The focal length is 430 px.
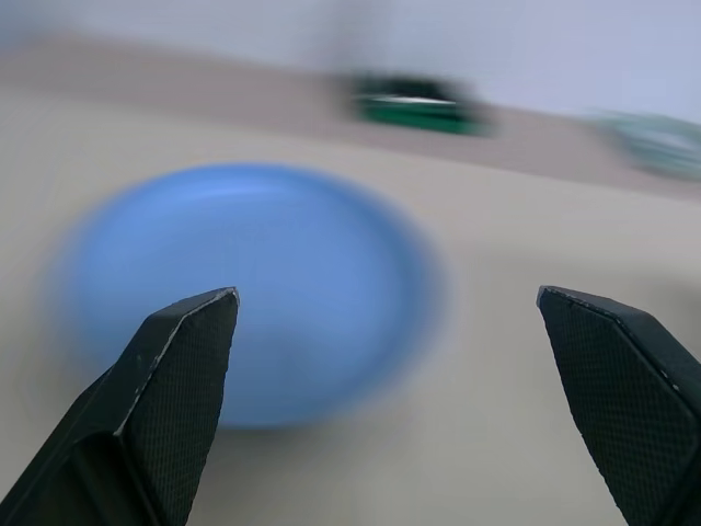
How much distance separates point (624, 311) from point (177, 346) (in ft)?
0.256

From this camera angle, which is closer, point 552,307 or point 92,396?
point 92,396

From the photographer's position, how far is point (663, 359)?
2.56 inches

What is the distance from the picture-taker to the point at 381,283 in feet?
0.825

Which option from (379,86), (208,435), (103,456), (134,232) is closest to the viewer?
(103,456)

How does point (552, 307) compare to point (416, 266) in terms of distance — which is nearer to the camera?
point (552, 307)

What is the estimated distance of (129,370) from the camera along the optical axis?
0.064m

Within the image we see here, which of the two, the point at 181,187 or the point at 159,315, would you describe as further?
the point at 181,187

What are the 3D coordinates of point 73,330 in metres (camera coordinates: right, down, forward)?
(-0.120, 0.028, 0.187)

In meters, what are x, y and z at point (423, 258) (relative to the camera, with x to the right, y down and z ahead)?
(0.044, -0.005, 0.263)

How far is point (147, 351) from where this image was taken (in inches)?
2.63

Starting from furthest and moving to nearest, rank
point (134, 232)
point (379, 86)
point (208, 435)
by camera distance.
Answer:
point (379, 86)
point (134, 232)
point (208, 435)

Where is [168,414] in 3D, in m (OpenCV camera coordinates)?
(-0.028, 0.023, 0.067)

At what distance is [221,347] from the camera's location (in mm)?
90

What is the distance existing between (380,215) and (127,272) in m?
0.157

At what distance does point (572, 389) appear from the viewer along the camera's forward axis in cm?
8.6

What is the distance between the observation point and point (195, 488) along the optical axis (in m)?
0.075

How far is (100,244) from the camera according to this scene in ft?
0.725

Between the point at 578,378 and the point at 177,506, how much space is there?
76 millimetres

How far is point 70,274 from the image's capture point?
0.208 m

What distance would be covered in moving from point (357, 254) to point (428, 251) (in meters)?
0.053

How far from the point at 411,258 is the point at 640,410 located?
20.1cm
